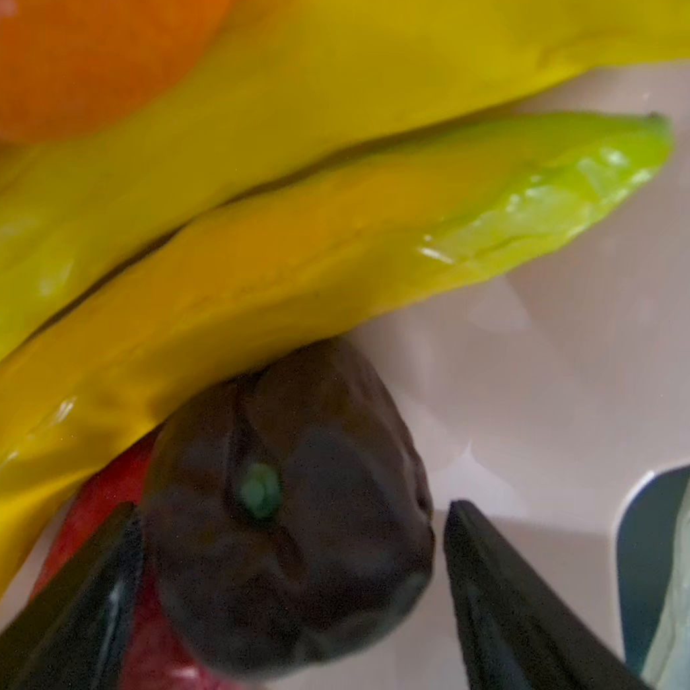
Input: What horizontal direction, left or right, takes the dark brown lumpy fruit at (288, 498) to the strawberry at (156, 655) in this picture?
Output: left
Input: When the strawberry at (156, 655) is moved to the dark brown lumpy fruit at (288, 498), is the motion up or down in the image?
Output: up
